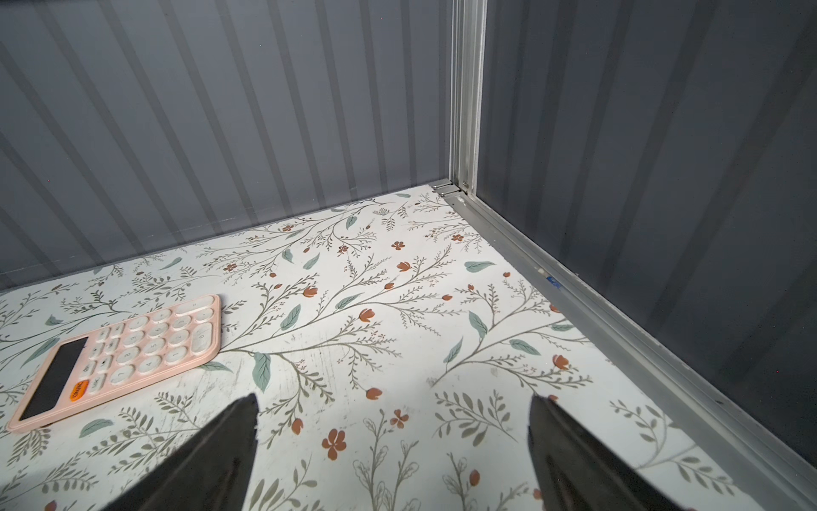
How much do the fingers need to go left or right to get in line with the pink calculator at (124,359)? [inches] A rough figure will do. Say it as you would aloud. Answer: Left by nine inches.
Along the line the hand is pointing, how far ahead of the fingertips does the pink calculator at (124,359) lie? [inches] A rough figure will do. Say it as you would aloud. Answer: Five inches.
